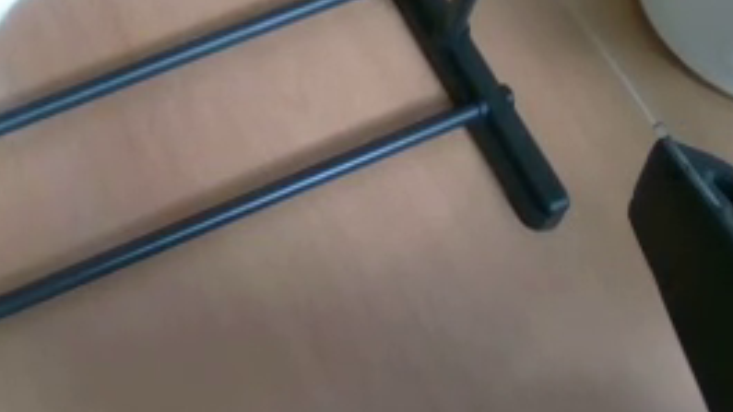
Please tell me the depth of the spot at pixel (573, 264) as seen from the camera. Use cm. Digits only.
83.9

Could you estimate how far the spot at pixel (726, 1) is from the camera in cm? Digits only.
81.8

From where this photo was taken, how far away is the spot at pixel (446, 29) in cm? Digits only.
86.4

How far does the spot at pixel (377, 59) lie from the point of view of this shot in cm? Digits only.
89.6

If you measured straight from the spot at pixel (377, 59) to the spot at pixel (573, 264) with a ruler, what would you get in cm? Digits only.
26.5

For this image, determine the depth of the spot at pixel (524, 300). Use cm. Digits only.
82.0

